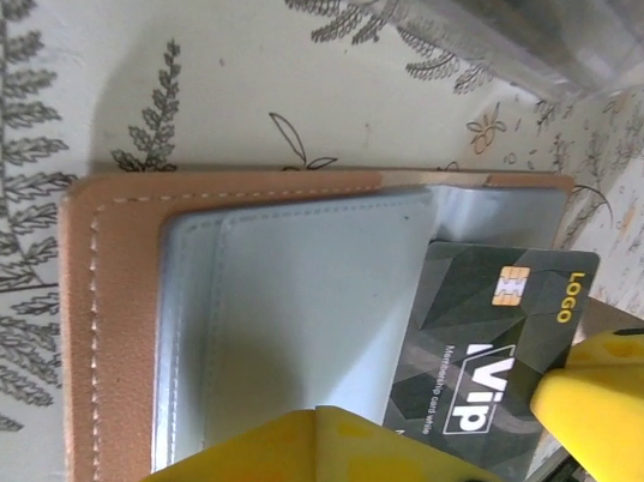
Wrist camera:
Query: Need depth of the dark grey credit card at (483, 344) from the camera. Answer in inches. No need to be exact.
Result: 5 inches
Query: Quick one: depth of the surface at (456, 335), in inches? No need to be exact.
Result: 5 inches
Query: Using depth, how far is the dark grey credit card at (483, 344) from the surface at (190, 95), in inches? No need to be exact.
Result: 4 inches
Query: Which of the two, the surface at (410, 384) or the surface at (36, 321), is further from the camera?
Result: the surface at (410, 384)
